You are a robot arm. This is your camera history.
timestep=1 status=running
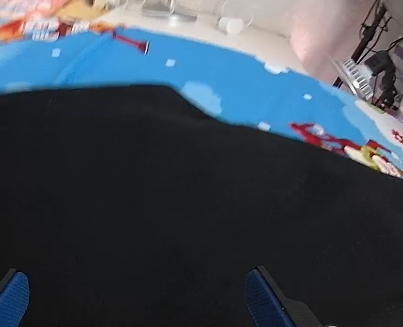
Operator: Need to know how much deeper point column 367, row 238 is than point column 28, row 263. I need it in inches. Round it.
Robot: around 3 inches
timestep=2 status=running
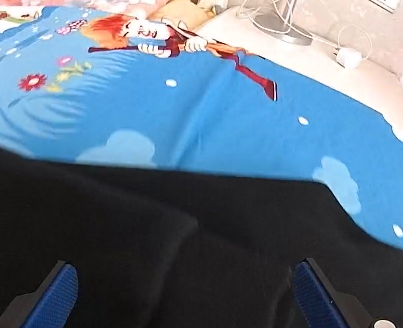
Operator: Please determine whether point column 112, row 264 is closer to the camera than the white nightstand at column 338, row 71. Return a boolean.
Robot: true
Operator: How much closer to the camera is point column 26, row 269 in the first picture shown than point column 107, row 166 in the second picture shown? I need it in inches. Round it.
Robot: 3 inches
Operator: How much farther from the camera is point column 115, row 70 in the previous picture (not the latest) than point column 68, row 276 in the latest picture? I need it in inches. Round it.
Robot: 10 inches
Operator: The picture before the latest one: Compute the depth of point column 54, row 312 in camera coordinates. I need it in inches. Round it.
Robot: around 5 inches
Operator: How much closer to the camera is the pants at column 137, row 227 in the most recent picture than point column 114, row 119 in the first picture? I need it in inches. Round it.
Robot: 3 inches
